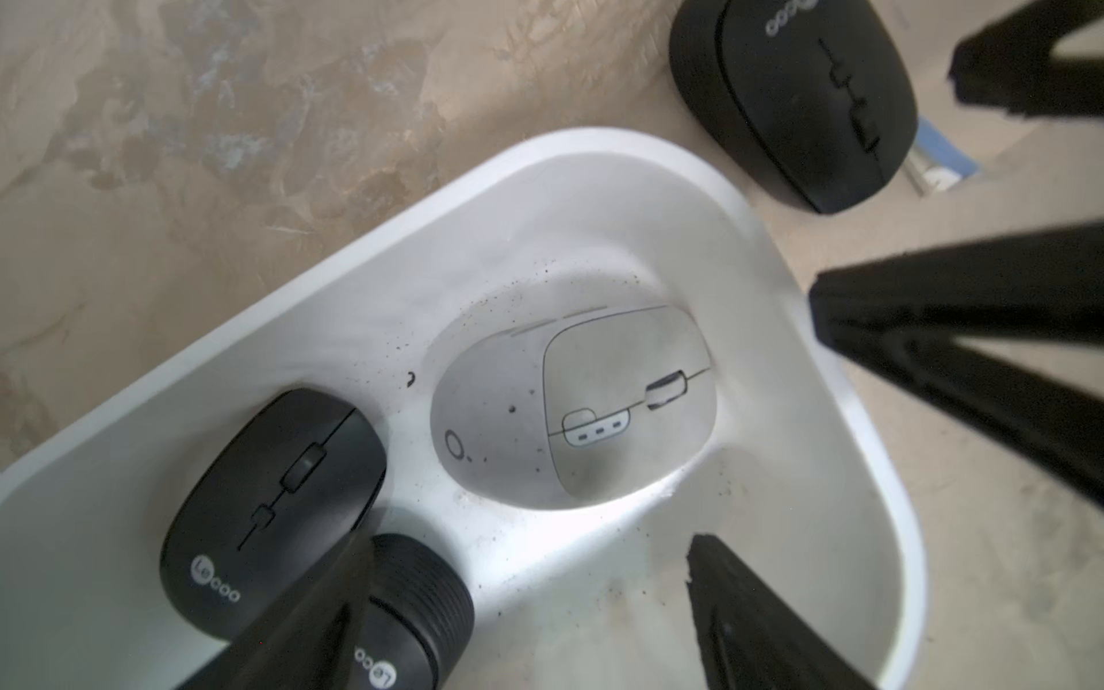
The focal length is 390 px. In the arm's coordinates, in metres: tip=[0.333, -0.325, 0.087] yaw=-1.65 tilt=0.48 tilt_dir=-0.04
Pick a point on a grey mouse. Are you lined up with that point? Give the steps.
Grey mouse: pixel (574, 411)
Going straight down, the gripper lands at: (538, 494)
Offset right in the image ≈ 0.012 m
Offset up in the image ≈ 0.028 m
Image right, in the arm's axes = (cos(yaw), sin(yaw)) = (cos(-1.65), sin(-1.65)) = (-0.079, -0.997)
Image up, in the arm's axes = (-sin(yaw), cos(yaw)) = (0.997, -0.079)
Move = offset right · image right + offset up · image up = 0.012 · (-0.079, -0.997) + 0.028 · (0.997, -0.079) = (0.027, -0.014) m
New position = tip + move = (0.333, -0.325) + (0.027, -0.014) = (0.360, -0.339) m
Length of the move = √(0.027² + (-0.014)²) = 0.030 m
Lined up (within 0.02 m)? 0.030 ≥ 0.02, so no
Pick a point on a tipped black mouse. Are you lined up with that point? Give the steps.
Tipped black mouse: pixel (418, 610)
Going straight down, the gripper lands at: (538, 494)
Offset right in the image ≈ -0.042 m
Offset up in the image ≈ -0.040 m
Image right, in the arm's axes = (cos(yaw), sin(yaw)) = (cos(-1.65), sin(-1.65)) = (-0.079, -0.997)
Image up, in the arm's axes = (-sin(yaw), cos(yaw)) = (0.997, -0.079)
Move = offset right · image right + offset up · image up = -0.042 · (-0.079, -0.997) + (-0.040) · (0.997, -0.079) = (-0.037, 0.045) m
New position = tip + move = (0.333, -0.325) + (-0.037, 0.045) = (0.296, -0.280) m
Length of the move = √((-0.037)² + 0.045²) = 0.058 m
Lined up (within 0.02 m)? 0.058 ≥ 0.02, so no
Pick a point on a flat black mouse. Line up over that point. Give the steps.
Flat black mouse: pixel (275, 508)
Going straight down, the gripper lands at: (538, 494)
Offset right in the image ≈ -0.091 m
Offset up in the image ≈ -0.005 m
Image right, in the arm's axes = (cos(yaw), sin(yaw)) = (cos(-1.65), sin(-1.65)) = (-0.079, -0.997)
Image up, in the arm's axes = (-sin(yaw), cos(yaw)) = (0.997, -0.079)
Move = offset right · image right + offset up · image up = -0.091 · (-0.079, -0.997) + (-0.005) · (0.997, -0.079) = (0.002, 0.091) m
New position = tip + move = (0.333, -0.325) + (0.002, 0.091) = (0.335, -0.234) m
Length of the move = √(0.002² + 0.091²) = 0.091 m
Lined up before the move (within 0.02 m)? 0.091 ≥ 0.02, so no
